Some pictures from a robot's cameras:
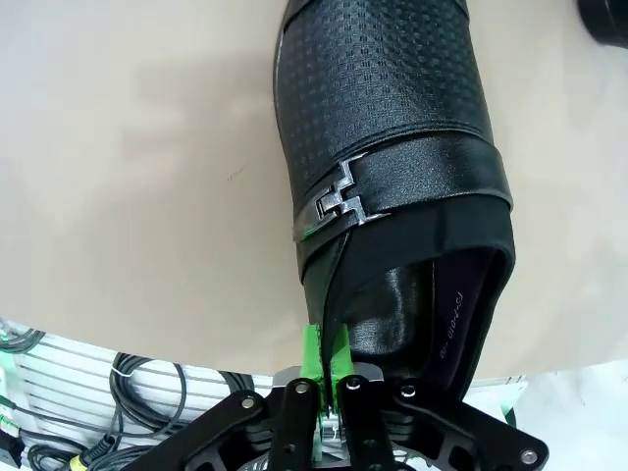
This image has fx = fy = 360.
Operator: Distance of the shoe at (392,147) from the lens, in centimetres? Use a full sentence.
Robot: The camera is separated from the shoe at (392,147) by 10.5 cm.
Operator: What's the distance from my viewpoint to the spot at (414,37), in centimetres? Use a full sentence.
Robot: The distance from the camera to the spot at (414,37) is 10.9 cm.
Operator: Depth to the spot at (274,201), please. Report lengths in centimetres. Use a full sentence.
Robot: From the lens, the spot at (274,201) is about 18.6 cm away.
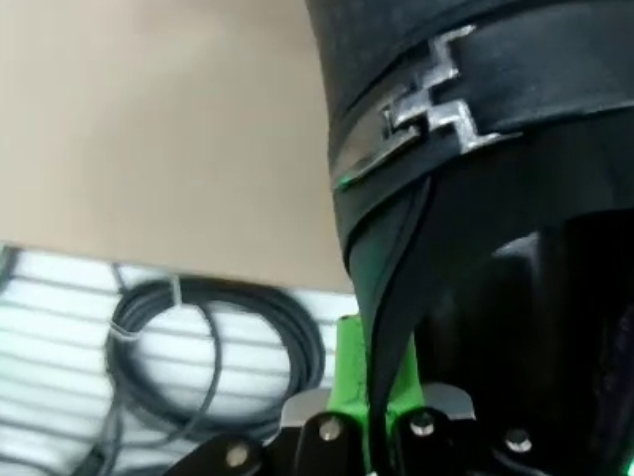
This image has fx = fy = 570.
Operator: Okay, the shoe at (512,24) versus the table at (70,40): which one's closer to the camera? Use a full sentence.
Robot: For the shoe at (512,24) versus the table at (70,40), closer to the camera is the shoe.
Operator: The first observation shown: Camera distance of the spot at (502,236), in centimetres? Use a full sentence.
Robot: The distance from the camera to the spot at (502,236) is 10.2 cm.
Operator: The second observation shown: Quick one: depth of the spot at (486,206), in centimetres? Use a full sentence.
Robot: The camera is separated from the spot at (486,206) by 9.4 cm.
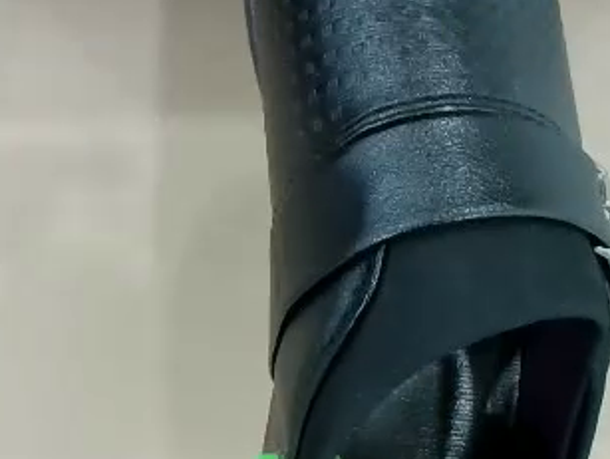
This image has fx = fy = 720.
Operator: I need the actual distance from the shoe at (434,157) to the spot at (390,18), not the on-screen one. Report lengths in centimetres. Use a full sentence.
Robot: In the real scene, the shoe at (434,157) and the spot at (390,18) are separated by 3.0 cm, point to point.
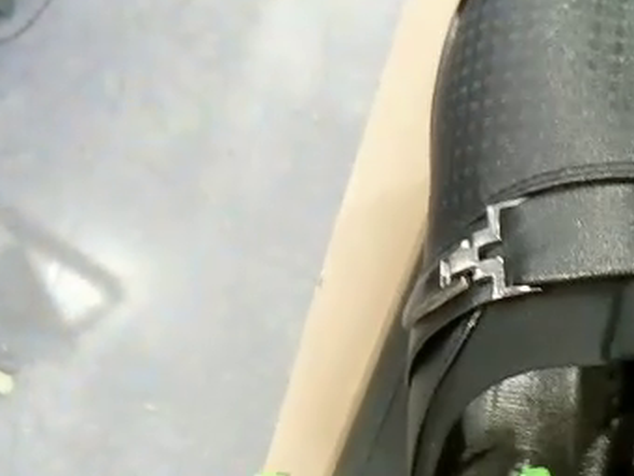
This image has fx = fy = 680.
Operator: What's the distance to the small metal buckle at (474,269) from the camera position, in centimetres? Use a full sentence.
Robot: The depth of the small metal buckle at (474,269) is 14.5 cm.
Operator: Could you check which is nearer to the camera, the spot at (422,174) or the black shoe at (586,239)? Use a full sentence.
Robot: Between the spot at (422,174) and the black shoe at (586,239), the lens is nearest to the black shoe at (586,239).
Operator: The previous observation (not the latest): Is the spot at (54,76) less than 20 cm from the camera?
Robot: No.
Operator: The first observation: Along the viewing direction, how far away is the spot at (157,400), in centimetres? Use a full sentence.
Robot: The spot at (157,400) appears at a camera distance of 41.3 cm.
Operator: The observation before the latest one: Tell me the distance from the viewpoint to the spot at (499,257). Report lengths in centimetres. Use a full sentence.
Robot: The spot at (499,257) has a depth from the camera of 11.3 cm.
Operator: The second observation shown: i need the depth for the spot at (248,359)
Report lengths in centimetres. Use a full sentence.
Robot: Along the camera's viewing axis, the spot at (248,359) is 46.7 cm out.
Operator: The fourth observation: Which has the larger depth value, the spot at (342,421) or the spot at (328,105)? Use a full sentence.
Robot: Of the spot at (342,421) and the spot at (328,105), the one sitting further away is the spot at (328,105).
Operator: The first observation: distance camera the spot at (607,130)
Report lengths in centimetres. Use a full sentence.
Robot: The estimated depth of the spot at (607,130) from the camera is 20.1 cm.
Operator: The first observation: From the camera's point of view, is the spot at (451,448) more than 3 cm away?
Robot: Yes.
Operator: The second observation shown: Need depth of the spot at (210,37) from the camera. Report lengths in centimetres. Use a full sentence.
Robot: The distance from the camera to the spot at (210,37) is 21.6 cm.
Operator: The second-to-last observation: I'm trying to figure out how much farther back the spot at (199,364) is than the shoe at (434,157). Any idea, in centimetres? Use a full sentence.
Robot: From the camera, the spot at (199,364) is more distant than the shoe at (434,157) by 20.1 cm.
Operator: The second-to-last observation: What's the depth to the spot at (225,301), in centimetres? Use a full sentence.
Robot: Looking through the camera, the spot at (225,301) is about 32.1 cm away.
